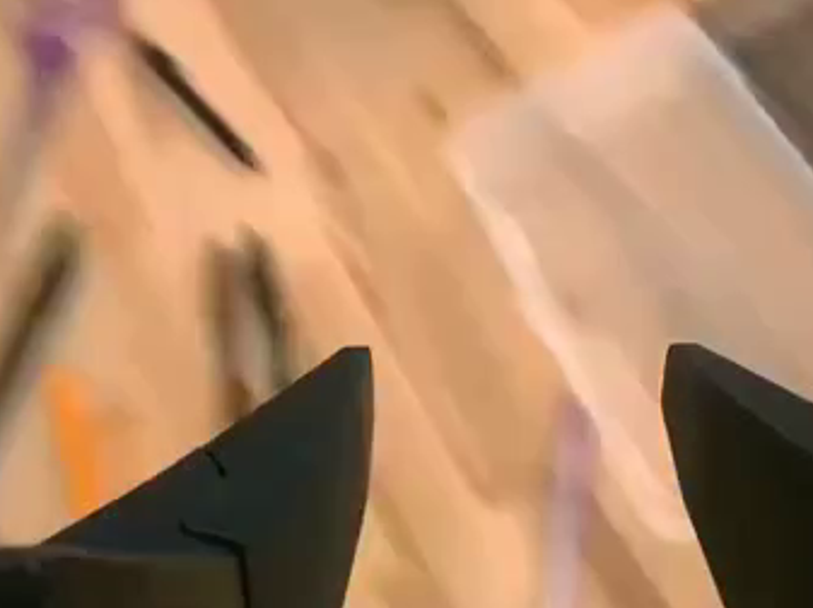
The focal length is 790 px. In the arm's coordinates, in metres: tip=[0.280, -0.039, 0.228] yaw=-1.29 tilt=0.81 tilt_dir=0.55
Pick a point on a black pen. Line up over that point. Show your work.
Black pen: at (162, 63)
Going straight down, the gripper lands at: (648, 527)
Error right in the image ~ -0.264 m
Error up in the image ~ 0.274 m
Image right, in the arm's axes = (cos(yaw), sin(yaw)) = (cos(-1.29), sin(-1.29)) = (0.277, -0.961)
Image up, in the arm's axes = (-sin(yaw), cos(yaw)) = (0.961, 0.277)
Move = error right * image right + error up * image up = -0.264 * (0.277, -0.961) + 0.274 * (0.961, 0.277) = (0.190, 0.330) m
Target = tip + move = (0.280, -0.039) + (0.190, 0.330) = (0.470, 0.291) m
Distance to move = sqrt(0.190**2 + 0.330**2) = 0.381 m
Lined up already (within 0.02 m)? 0.381 >= 0.02, so no
